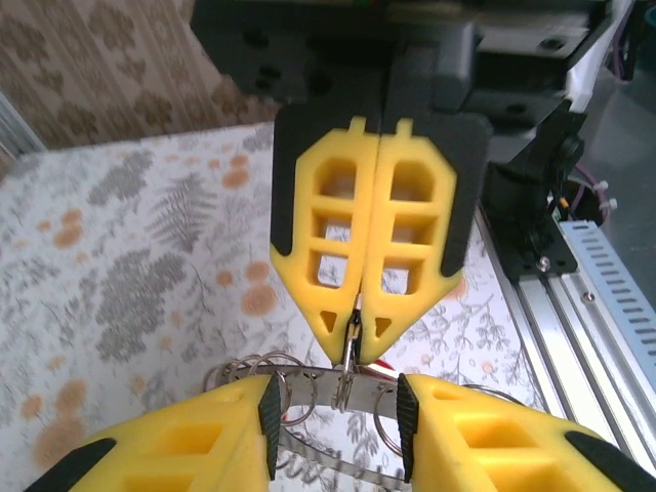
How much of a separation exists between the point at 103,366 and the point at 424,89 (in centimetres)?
43.4

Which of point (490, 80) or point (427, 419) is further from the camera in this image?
point (490, 80)

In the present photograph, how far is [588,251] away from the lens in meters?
0.423

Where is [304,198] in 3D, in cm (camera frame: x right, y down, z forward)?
(-0.7, -1.2, 10.2)

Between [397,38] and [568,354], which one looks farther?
[568,354]

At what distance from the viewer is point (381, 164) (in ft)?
0.320

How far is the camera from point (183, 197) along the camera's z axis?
56.2 centimetres

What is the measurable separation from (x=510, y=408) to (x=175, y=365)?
38.7 cm

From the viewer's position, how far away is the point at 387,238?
0.332 ft

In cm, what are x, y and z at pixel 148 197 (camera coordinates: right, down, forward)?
(-26.4, -7.1, 57.2)

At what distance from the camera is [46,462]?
0.351 metres

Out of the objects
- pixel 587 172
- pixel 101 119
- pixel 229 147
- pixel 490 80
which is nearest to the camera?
pixel 490 80

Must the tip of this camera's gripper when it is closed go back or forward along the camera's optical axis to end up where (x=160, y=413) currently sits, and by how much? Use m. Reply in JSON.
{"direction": "back", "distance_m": 0.021}

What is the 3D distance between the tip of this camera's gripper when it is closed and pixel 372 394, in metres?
0.022

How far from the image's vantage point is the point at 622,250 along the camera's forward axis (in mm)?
419

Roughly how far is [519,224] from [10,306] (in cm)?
59.8

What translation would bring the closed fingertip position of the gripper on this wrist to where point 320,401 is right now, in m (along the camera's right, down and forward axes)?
(-0.005, 0.011, 0.023)

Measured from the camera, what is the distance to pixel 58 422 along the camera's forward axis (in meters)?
0.373

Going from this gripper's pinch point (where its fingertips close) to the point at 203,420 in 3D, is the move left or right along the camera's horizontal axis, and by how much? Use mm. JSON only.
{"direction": "left", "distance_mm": 25}

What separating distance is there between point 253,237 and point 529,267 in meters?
0.315

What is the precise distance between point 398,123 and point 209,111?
681 millimetres

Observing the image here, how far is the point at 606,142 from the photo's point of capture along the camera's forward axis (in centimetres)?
52.8

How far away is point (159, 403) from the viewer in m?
0.374

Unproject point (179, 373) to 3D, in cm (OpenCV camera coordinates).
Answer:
(-14.9, 12.5, 39.1)

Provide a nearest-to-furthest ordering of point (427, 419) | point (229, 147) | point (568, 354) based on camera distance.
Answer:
point (427, 419)
point (568, 354)
point (229, 147)

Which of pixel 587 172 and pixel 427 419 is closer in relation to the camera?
pixel 427 419

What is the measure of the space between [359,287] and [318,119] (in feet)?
0.146
